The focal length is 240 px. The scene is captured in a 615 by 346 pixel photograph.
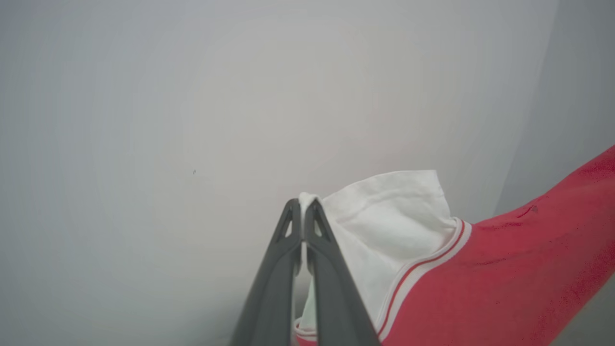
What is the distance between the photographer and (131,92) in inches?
13.06

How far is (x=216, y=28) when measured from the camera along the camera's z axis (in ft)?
1.128

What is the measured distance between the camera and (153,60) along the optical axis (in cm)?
33.0

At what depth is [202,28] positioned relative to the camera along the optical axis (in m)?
0.339

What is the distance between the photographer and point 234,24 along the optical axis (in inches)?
13.76
